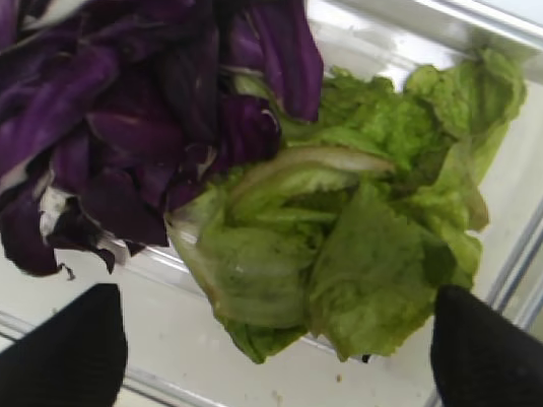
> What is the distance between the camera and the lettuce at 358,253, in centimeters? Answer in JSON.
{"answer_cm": 14.3}
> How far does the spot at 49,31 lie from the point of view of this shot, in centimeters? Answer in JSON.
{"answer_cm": 14.6}
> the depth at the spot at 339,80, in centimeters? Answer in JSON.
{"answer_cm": 15.9}
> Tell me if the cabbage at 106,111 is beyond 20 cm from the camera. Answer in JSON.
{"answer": false}
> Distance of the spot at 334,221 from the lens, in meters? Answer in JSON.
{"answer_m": 0.148}
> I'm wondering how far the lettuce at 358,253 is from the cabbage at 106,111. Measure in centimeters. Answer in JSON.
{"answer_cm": 8.4}
